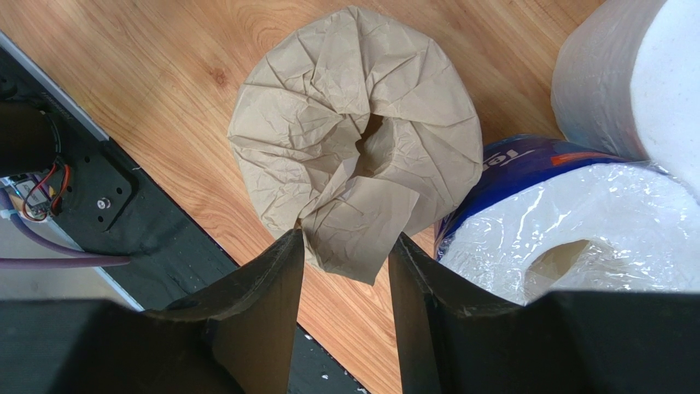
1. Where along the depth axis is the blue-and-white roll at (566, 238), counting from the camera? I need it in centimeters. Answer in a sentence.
It's 14.2 centimetres away.
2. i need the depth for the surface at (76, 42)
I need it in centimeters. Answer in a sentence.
Its depth is about 29.6 centimetres.
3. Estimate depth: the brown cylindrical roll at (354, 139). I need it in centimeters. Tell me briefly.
Looks like 16.0 centimetres.
